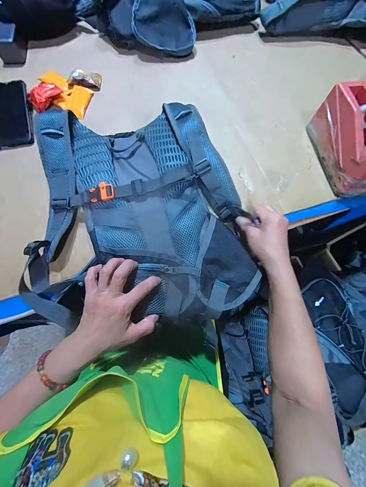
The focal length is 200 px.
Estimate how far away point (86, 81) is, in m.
0.51
